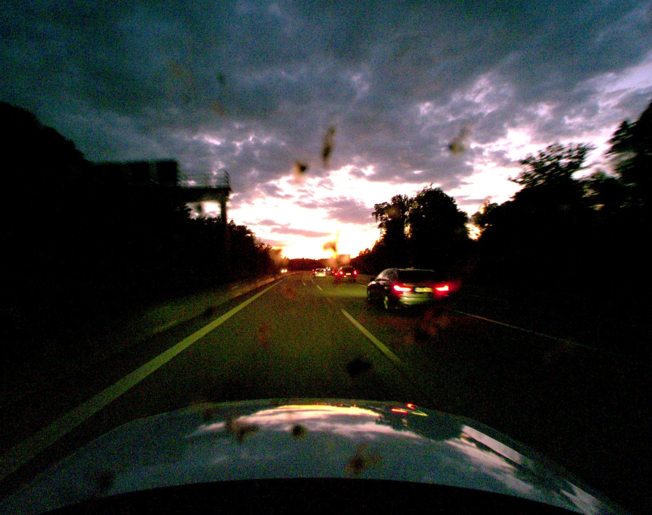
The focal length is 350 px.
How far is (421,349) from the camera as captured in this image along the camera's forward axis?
6.25 meters

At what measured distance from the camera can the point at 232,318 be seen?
9.87 metres

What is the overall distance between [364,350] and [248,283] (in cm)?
1867

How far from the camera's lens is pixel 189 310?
1038 centimetres

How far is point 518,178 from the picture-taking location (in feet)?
250

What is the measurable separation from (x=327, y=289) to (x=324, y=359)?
1699cm

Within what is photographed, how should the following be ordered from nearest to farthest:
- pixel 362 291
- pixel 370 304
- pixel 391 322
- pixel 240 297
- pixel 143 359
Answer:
pixel 143 359 < pixel 391 322 < pixel 370 304 < pixel 240 297 < pixel 362 291

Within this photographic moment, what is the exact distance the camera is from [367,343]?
6.64m

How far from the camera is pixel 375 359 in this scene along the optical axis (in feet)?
18.3

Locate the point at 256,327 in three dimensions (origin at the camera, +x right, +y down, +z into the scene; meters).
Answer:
(-1.72, 1.70, 8.49)

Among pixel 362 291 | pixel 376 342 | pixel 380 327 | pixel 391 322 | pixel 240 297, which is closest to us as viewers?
pixel 376 342

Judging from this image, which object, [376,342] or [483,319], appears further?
[483,319]

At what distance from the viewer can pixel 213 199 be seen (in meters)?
22.8

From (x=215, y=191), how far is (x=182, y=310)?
14520 mm

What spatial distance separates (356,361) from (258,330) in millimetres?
3198

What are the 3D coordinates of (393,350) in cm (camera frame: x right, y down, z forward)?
(113, 158, 612)

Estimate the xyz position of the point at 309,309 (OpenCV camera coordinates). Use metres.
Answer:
(-0.59, 1.77, 11.89)

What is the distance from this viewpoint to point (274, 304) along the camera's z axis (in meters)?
13.5

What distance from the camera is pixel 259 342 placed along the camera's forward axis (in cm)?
668

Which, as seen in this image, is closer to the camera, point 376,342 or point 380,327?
point 376,342

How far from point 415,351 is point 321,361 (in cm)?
176

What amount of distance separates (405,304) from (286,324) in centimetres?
348
